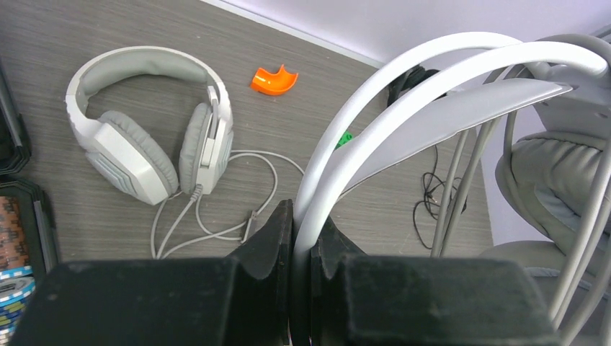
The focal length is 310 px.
Between the point at column 308, row 238 and the point at column 362, row 185, the one that comes first in depth is the point at column 308, row 238.
From where the picture was taken, the point at column 498, row 135 is about 0.761 meters away.
Seen from the camera, the white headset at column 144, row 137 lies at a depth of 0.322 meters.
